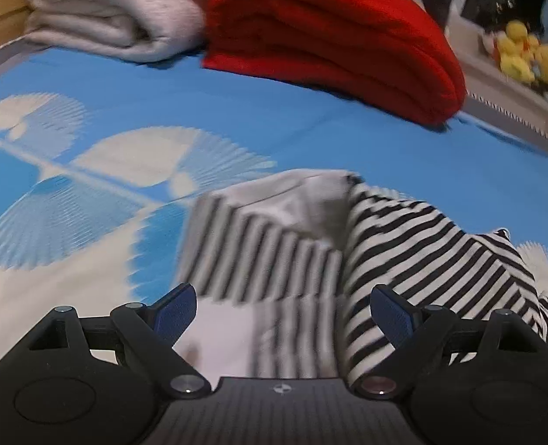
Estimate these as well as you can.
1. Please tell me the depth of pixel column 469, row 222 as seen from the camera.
43.4 cm
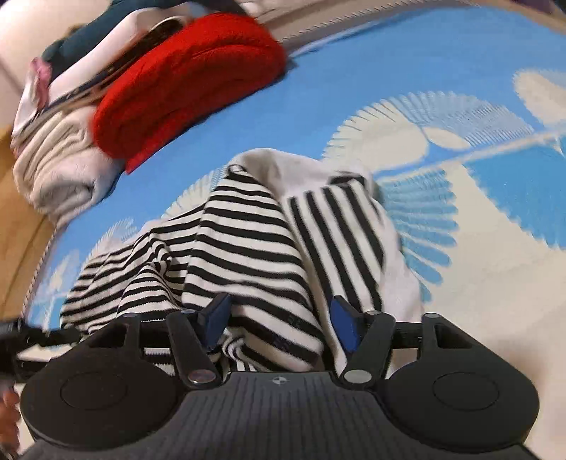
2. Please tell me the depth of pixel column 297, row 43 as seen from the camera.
71.7 cm
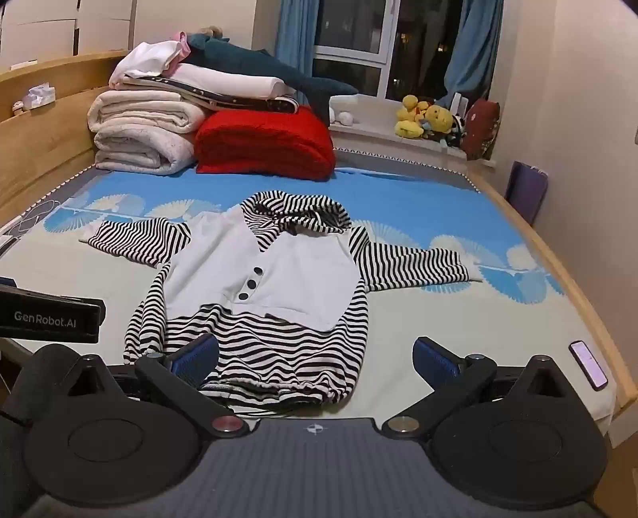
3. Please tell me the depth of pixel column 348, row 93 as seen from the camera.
109.2 cm
